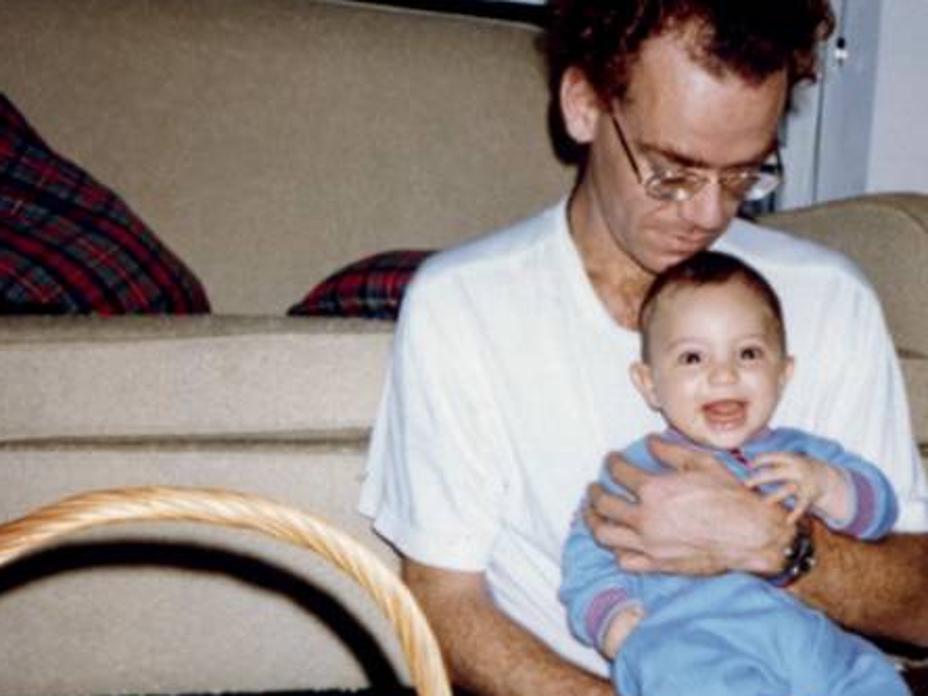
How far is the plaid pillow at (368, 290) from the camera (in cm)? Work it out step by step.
Endpoints: (289, 316), (430, 251)
Real size ≈ 21.1 cm
Apparent size = sqrt((430 - 289)^2 + (316 - 251)^2) = 155 px
Focal length ≈ 1520 px
Distance = focal length * real size / apparent size = 1520 * 21.1 / 155 = 206.9 cm
